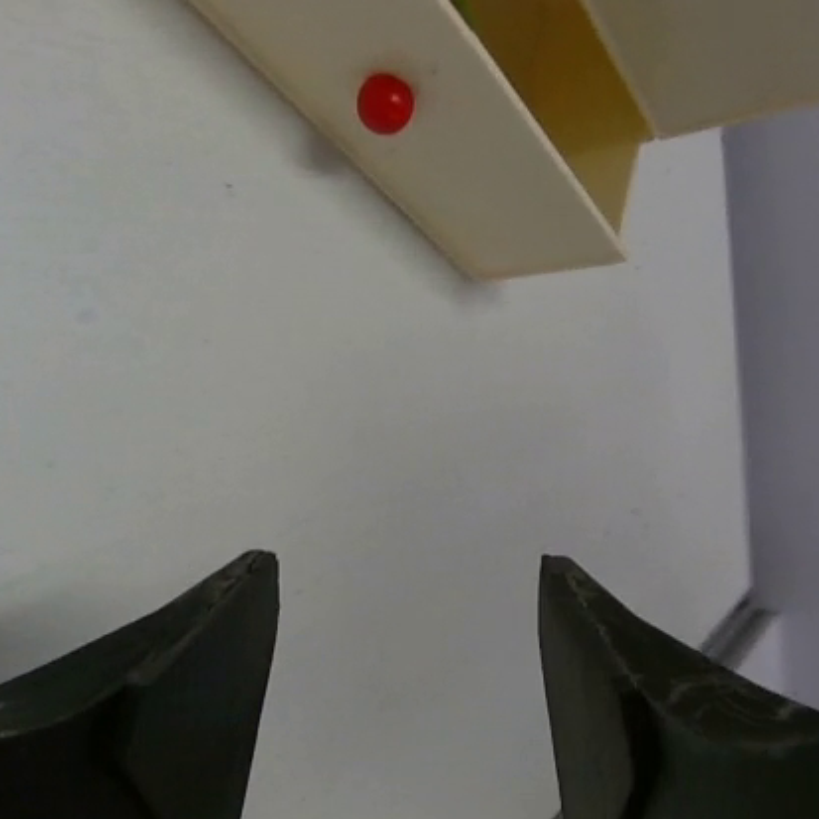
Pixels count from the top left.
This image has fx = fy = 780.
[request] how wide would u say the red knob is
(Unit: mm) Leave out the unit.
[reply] 19
